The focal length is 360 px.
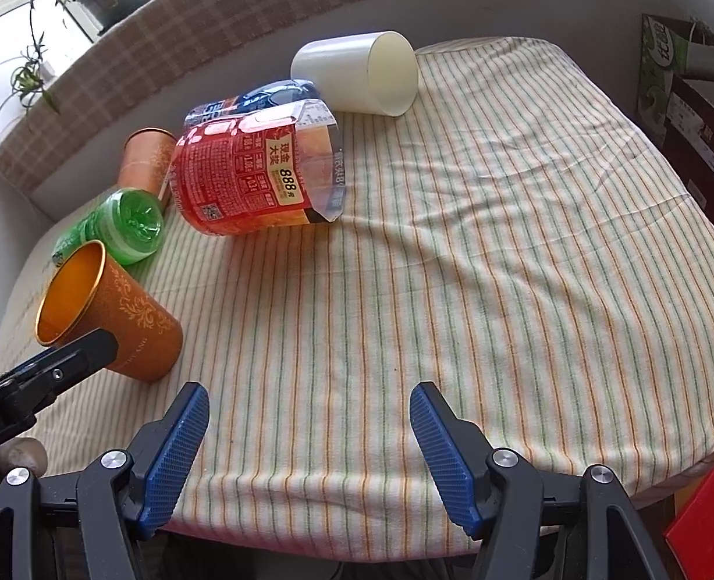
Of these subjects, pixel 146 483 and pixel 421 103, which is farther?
pixel 421 103

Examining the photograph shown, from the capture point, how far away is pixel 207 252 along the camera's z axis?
10.10 inches

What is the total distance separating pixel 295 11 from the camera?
13.95 inches

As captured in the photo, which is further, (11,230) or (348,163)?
(11,230)

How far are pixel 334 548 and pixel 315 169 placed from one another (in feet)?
0.689

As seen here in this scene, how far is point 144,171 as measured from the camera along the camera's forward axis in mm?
278

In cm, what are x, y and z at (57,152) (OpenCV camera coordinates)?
(-52.3, -25.4, 43.6)

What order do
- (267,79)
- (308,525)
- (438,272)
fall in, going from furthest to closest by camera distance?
(267,79) > (438,272) > (308,525)

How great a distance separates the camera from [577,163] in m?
0.195

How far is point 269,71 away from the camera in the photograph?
42.1 cm

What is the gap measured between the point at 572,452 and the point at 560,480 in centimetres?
6.9

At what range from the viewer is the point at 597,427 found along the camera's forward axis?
0.122 metres

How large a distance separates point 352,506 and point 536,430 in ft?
0.282

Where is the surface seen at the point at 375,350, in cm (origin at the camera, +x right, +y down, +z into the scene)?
(0.9, 3.0, 17.8)

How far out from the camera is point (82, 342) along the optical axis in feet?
0.419

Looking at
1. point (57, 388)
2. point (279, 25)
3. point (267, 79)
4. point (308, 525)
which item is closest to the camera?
point (57, 388)

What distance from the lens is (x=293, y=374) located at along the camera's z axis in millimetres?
184

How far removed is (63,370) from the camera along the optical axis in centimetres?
11.2

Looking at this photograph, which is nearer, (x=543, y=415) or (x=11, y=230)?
(x=543, y=415)

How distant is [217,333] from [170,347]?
3.3 cm

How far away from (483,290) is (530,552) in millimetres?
138

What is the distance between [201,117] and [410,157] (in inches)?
7.26

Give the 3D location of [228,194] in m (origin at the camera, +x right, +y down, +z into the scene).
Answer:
(-0.073, -0.056, 0.192)
